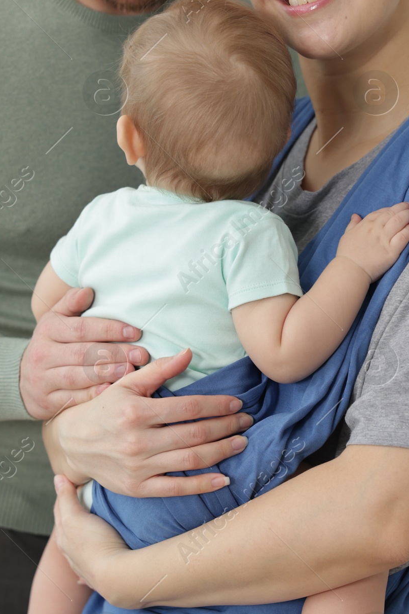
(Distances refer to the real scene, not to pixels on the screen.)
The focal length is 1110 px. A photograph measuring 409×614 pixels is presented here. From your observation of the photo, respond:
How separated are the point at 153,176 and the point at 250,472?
32 centimetres

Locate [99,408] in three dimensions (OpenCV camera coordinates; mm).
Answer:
(-107, 103, 1147)

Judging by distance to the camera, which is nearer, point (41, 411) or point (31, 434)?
point (41, 411)

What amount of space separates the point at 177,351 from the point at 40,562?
15.5 inches

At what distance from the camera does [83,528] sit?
1.18 meters

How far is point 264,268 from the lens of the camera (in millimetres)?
1083

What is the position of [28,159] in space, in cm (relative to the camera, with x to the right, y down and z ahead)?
(-23, -19, 142)

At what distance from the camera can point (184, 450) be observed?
1.08 metres

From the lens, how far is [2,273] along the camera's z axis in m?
1.49

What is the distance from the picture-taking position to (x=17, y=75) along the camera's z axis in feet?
4.60

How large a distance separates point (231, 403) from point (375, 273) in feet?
0.65

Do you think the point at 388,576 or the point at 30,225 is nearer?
the point at 388,576

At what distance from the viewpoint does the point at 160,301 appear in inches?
44.8

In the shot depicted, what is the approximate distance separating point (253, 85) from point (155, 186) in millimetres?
162

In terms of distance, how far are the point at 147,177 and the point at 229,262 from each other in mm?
147

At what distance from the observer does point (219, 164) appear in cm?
111

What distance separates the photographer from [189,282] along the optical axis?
3.66ft

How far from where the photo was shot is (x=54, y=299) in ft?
4.22

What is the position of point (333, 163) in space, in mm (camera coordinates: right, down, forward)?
(144, -160, 1223)

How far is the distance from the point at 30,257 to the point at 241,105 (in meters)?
0.49

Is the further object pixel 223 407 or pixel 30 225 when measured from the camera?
pixel 30 225
